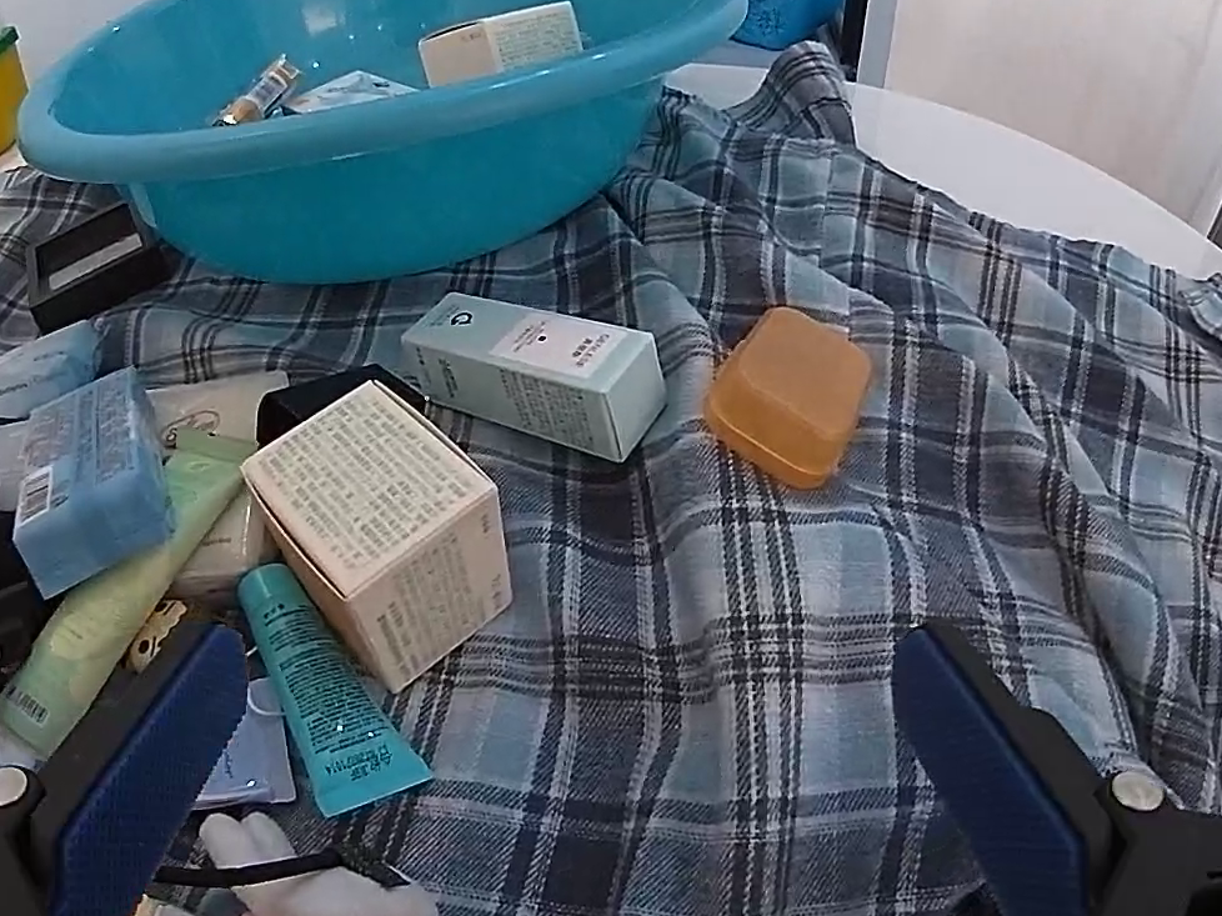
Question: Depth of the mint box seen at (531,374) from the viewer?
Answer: 21.3 cm

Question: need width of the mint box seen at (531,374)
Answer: 3.7 cm

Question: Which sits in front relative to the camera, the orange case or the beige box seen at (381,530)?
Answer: the beige box

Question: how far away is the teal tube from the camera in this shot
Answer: 16.8 cm

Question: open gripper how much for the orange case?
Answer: 4.1 cm

